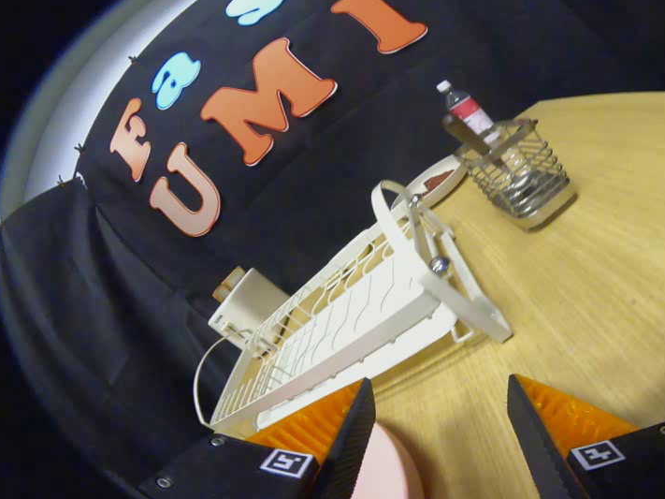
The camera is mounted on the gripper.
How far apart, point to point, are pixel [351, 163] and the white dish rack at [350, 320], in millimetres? Close to 534 millimetres.
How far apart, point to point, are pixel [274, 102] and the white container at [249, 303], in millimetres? Close to 586 millimetres.
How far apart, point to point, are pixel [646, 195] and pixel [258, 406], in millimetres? Close to 410 millimetres.
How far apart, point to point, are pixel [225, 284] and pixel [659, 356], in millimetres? Close to 722 millimetres.
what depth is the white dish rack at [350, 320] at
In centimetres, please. About 38.2 centimetres from the camera.
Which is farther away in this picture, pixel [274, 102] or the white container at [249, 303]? Pixel [274, 102] is further away.
